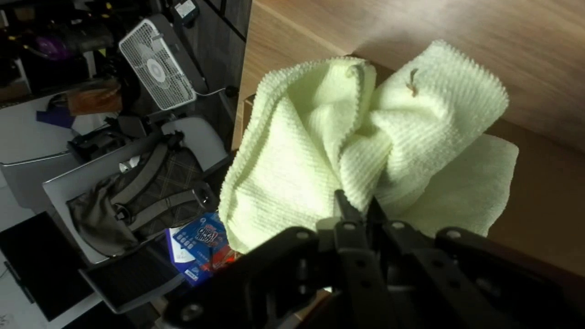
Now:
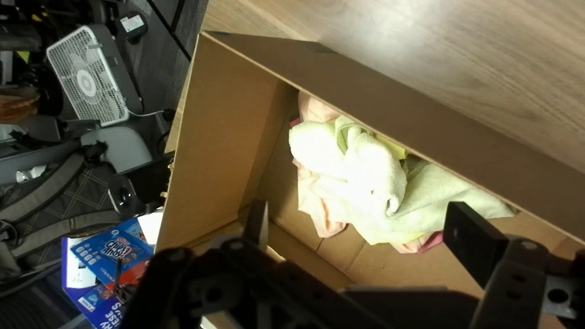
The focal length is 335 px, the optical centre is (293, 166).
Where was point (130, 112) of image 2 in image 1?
[197, 93]
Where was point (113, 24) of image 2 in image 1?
[169, 12]
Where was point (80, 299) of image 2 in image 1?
[186, 271]
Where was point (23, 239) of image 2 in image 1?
[134, 217]
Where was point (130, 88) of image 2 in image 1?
[193, 70]
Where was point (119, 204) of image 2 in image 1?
[203, 202]
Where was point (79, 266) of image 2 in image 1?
[181, 247]
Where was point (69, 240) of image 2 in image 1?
[171, 230]
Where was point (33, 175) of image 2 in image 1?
[131, 165]
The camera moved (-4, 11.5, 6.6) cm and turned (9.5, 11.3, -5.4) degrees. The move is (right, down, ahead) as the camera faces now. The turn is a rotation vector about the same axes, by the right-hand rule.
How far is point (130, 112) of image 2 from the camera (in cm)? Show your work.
Same point in image 1: (197, 93)
Lens distortion: small
Without the rotation = (197, 93) rotated by (-9.5, -11.3, 5.4) degrees = (129, 134)
Shift in y = 134 - 112 = 22 px
Pixels from centre = 134 - 166 = -32 px
Depth = (focal length * move down - pixels from centre * move ahead) / shift = (335 * 11.5 - (-32) * 6.6) / 22 = (3852.5 - (-211.2)) / 22 = 4063.7 / 22 = 184.7 cm
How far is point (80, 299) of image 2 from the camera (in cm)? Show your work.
Same point in image 1: (186, 271)
Lens distortion: small
Without the rotation = (186, 271) rotated by (-9.5, -11.3, 5.4) degrees = (82, 334)
Shift in y = 334 - 299 = 35 px
Pixels from centre = 334 - 166 = 168 px
Depth = (focal length * move down - pixels from centre * move ahead) / shift = (335 * 11.5 - 168 * 6.6) / 35 = (3852.5 - 1108.8) / 35 = 2743.7 / 35 = 78.4 cm
